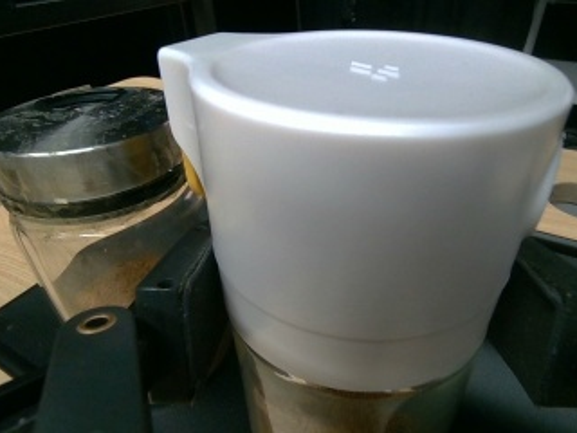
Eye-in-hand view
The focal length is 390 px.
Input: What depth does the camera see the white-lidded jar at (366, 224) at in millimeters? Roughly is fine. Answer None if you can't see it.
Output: 46 mm
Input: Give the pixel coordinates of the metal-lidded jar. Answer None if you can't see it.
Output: (80, 181)
